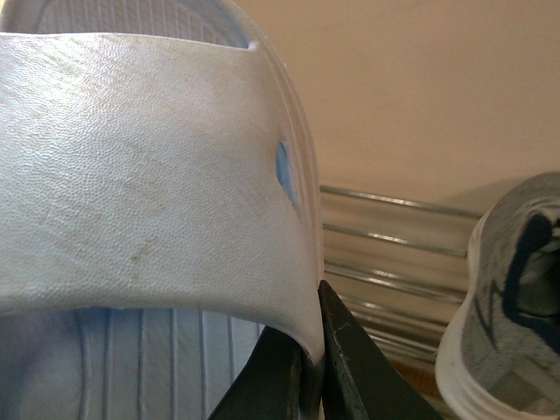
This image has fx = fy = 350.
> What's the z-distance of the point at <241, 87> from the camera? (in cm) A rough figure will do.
8 cm.
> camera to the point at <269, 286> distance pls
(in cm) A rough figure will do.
7 cm.
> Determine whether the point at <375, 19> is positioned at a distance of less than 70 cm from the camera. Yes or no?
Yes.
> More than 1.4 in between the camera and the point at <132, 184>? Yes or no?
Yes.
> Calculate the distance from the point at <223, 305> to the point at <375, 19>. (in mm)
337 mm.
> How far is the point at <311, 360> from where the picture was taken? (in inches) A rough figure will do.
3 in.
